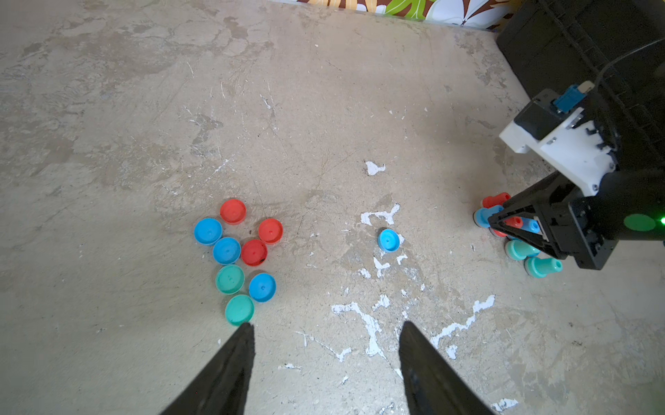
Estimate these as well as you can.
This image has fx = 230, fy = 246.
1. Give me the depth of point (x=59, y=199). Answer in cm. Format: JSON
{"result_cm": 22.1}
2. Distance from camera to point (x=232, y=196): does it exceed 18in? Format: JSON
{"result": false}
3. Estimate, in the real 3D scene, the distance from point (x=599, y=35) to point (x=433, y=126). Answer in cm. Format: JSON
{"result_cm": 30.7}
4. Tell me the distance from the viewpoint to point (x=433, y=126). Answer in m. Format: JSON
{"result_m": 0.390}
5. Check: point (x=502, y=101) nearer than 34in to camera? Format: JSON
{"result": true}
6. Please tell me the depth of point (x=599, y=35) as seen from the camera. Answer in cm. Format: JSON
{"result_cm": 38.5}
